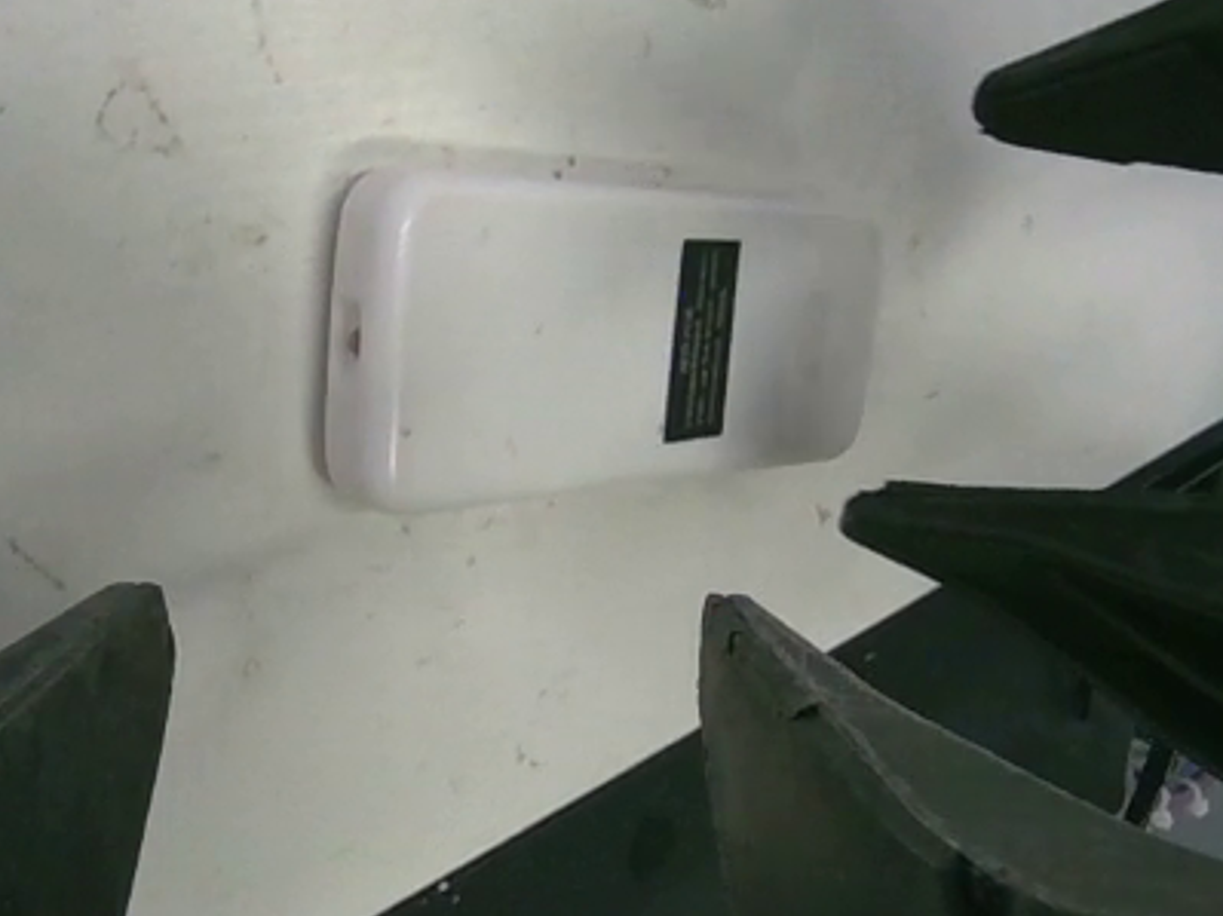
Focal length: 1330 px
Query: What is the Euclidean distance between the small black label near (700, 338) and the remote control near (596, 332)?
Result: 2.8 cm
Query: is the remote control thinner than 12 cm across
1) Yes
2) No
Result: 1
